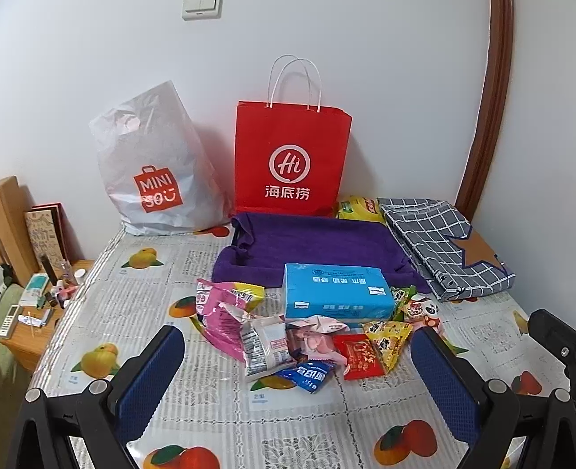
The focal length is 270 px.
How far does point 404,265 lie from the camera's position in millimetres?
480

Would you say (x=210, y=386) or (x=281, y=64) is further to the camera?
(x=281, y=64)

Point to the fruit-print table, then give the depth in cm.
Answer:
(303, 453), 21.4 cm

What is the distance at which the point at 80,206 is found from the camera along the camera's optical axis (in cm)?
64.0

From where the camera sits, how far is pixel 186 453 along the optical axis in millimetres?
196

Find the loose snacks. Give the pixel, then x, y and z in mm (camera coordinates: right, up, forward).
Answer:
(303, 342), at (19, -133, 319)

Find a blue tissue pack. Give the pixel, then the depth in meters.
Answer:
(337, 297), 0.355 meters

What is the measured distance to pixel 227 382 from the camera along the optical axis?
11.08 inches

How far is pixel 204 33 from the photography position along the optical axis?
1.549ft

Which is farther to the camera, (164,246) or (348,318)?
(164,246)

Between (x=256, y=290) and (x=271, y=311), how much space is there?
0.065 m

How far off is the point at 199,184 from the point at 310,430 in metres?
0.470

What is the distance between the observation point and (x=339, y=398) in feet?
0.897

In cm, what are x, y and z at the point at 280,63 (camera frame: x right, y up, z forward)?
(-2.1, 39.1, 53.5)

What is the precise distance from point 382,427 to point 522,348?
32.8 cm

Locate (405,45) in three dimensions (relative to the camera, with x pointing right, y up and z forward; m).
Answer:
(0.289, 0.484, 0.518)

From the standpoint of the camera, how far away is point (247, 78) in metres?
0.546

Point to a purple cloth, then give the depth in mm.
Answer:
[317, 248], 562 mm

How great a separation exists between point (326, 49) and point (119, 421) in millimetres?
689

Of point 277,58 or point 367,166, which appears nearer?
point 277,58

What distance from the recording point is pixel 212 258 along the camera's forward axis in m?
0.508
